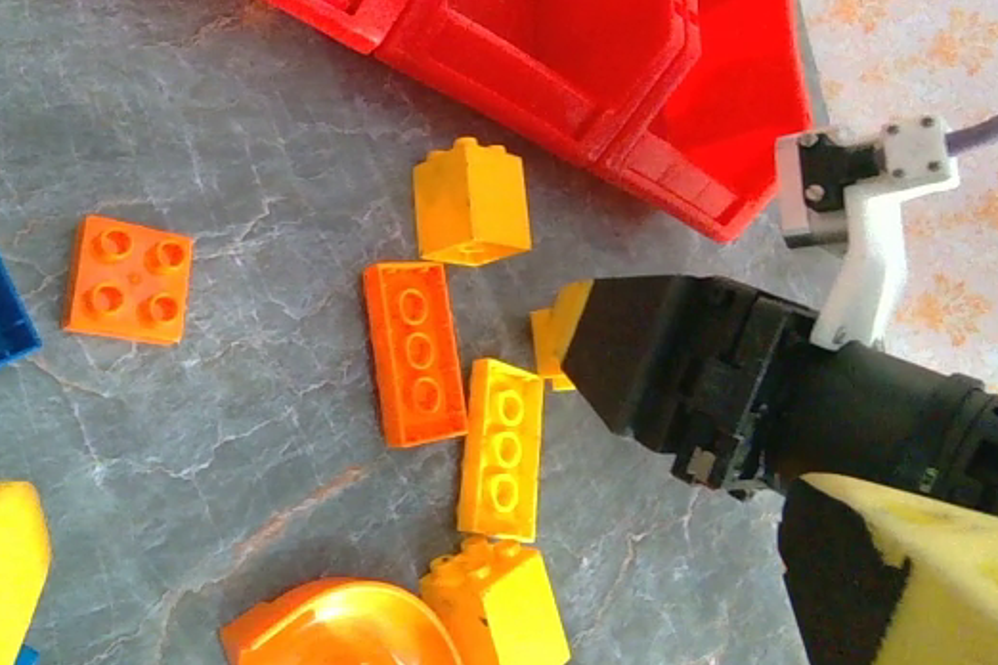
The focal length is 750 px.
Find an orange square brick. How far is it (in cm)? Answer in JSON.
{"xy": [132, 266], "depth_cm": 21.2}
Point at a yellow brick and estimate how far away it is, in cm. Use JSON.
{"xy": [473, 222], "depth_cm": 27.6}
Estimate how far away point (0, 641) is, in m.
0.088
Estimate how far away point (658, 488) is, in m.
0.361
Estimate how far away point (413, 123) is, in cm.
31.3
